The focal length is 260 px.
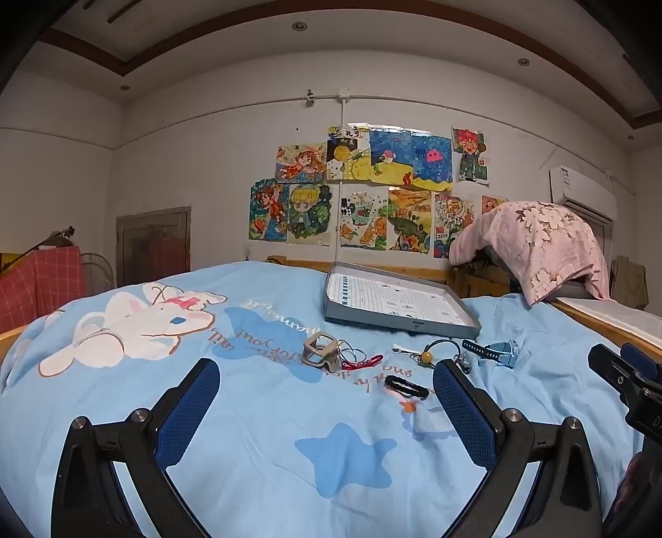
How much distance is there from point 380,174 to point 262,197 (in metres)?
0.696

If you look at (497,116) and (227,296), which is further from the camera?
(497,116)

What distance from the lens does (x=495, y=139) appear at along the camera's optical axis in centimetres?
113.1

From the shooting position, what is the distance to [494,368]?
1.102 ft

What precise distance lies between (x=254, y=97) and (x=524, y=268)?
5.762ft

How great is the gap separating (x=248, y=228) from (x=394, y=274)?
41.39 inches

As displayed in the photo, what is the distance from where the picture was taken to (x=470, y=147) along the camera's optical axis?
117.5 cm

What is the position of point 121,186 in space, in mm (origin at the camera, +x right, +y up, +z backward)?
(-1797, 897, -1539)

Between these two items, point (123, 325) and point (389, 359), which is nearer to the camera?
point (123, 325)

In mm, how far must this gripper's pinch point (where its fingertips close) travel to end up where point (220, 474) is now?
133

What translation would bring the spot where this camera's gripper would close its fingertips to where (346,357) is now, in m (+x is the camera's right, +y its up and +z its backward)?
(0.029, -0.070, -0.248)

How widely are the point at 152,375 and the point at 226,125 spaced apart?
1.704m

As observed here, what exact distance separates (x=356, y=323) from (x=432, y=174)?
1.167 metres

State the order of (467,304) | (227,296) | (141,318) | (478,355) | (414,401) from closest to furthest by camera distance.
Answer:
(414,401) → (141,318) → (478,355) → (227,296) → (467,304)

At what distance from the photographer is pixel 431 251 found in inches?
52.35

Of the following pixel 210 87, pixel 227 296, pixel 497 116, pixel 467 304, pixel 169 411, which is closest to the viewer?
pixel 169 411

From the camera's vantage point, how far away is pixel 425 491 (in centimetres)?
14.0

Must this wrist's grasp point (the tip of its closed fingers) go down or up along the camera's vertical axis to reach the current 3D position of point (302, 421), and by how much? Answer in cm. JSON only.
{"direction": "down", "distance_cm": 9.3}

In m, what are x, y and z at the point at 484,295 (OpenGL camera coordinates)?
(0.722, -0.029, -1.017)

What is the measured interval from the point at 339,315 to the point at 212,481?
1.206ft

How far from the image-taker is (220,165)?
1399 mm

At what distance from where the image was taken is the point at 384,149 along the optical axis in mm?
1260

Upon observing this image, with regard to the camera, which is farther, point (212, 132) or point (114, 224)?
point (114, 224)

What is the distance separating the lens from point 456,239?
3.890 ft

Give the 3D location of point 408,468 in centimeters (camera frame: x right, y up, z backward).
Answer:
(6.7, -14.9, -16.6)

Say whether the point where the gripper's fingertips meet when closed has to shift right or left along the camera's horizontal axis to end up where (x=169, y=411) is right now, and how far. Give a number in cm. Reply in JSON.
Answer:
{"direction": "left", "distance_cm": 5.1}

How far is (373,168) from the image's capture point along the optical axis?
1.289 metres
